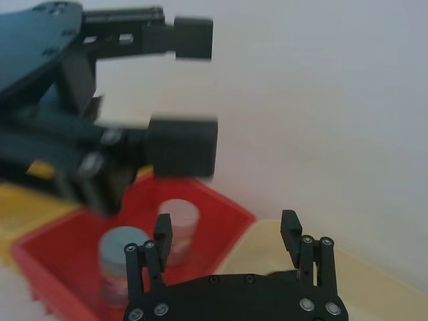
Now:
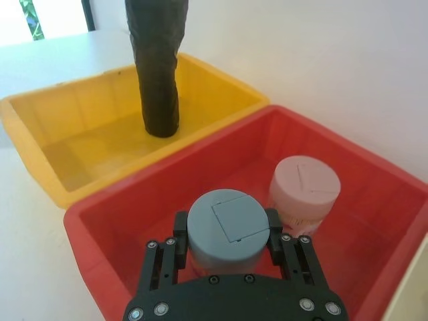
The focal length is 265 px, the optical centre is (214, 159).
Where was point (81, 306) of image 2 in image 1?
out of view
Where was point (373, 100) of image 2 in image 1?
[227, 162]
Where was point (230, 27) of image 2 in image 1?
[134, 107]
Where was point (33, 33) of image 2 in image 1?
out of view
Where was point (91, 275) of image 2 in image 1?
[36, 282]
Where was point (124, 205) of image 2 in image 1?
[53, 239]
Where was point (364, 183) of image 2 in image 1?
[221, 214]
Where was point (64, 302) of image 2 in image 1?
out of view
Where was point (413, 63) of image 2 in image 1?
[242, 142]
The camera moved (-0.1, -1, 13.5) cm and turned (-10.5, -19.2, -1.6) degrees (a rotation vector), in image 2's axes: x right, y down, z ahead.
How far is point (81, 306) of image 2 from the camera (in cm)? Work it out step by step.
In image 1: out of view, so can't triangulate
Depth ≈ 20.1 cm
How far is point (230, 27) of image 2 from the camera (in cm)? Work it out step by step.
In image 1: (134, 107)
Lens distortion: small
Corrected for the turn = (134, 107) rotated by (10.5, 19.2, 1.6) degrees = (226, 56)
Shift in y = 56 - 27 = 29 px
Pixels from centre = 56 - 159 = -103 px
Depth = (focal length * move down - pixels from centre * move ahead) / shift = (265 * (-1) - (-103) * 13.5) / 29 = (-265 - (-1390.5)) / 29 = 1125.5 / 29 = 38.8 cm
